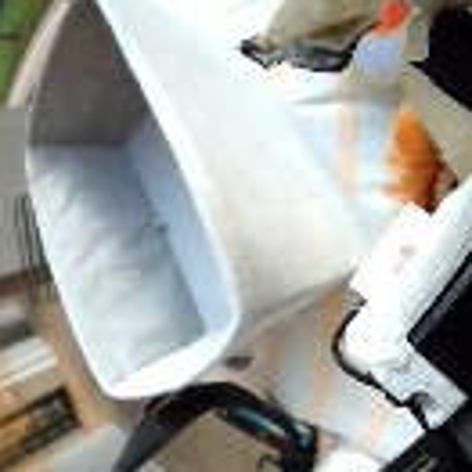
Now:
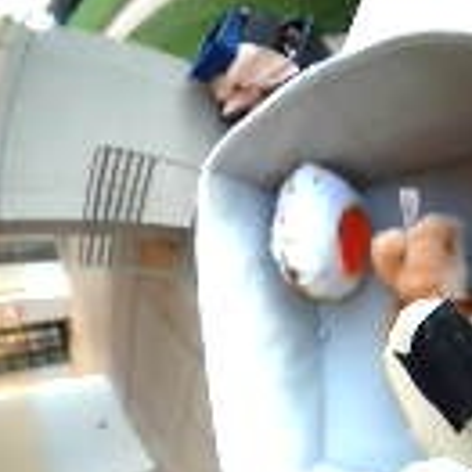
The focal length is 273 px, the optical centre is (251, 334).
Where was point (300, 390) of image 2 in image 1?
[148, 270]
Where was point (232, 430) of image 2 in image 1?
[79, 304]
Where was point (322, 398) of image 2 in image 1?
[177, 268]
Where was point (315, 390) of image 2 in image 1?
[168, 267]
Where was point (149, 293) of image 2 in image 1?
hidden
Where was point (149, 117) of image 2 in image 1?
hidden
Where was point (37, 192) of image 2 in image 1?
out of view
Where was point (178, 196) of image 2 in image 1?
hidden
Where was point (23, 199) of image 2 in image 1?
out of view
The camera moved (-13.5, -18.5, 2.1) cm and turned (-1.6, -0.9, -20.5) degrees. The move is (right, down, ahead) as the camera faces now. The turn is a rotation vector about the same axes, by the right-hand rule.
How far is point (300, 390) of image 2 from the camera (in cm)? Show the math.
Same point in image 1: (148, 270)
Lens distortion: too large to triangulate
Depth by eye: about 29.0 cm
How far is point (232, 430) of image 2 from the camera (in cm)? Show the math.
Same point in image 1: (79, 304)
Lens distortion: too large to triangulate
Depth by eye: about 23.7 cm
